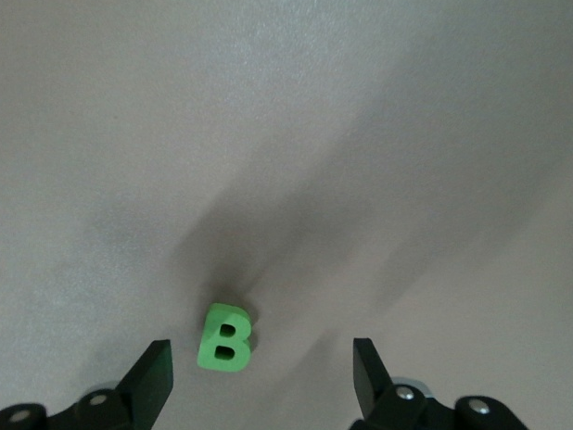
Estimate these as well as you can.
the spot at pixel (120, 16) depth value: 15.2 cm
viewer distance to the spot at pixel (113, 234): 16.6 cm
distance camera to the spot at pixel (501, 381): 20.1 cm
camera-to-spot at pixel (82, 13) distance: 15.0 cm
